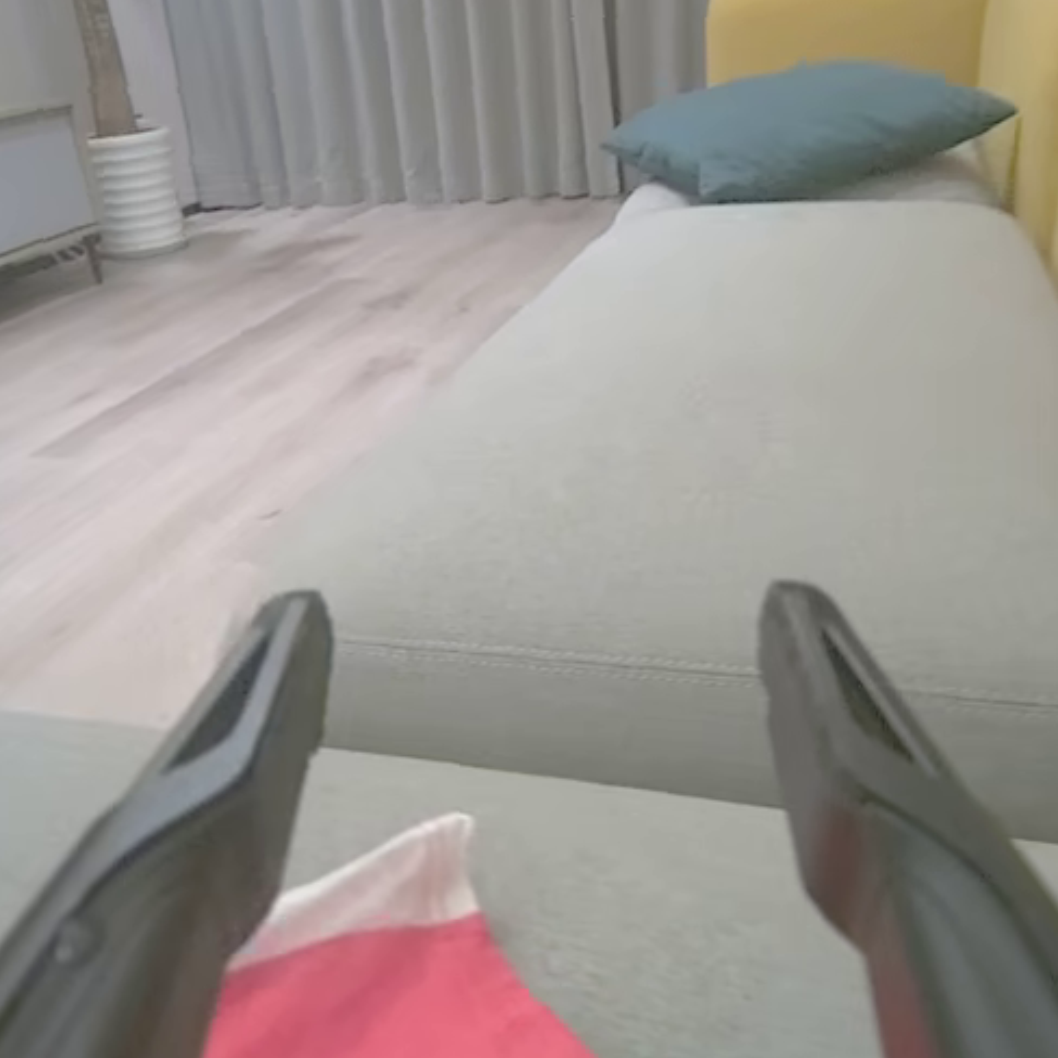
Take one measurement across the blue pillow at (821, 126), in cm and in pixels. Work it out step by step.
Actual span ≈ 50.8 cm
Opposite edges: (635, 168), (982, 91)
Span in the image = √((982 - 635)² + (168 - 91)²) = 355 px
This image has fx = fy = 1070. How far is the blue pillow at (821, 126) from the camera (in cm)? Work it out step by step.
Distance from the camera = focal length × actual span / span in the image = 1070 × 50.8 / 355 = 153.1 cm
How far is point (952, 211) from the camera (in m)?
1.33
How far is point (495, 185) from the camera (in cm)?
376.6
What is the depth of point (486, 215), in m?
3.48
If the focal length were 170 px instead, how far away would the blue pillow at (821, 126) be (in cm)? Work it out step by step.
Distance from the camera = focal length × actual span / span in the image = 170 × 50.8 / 355 = 24.3 cm
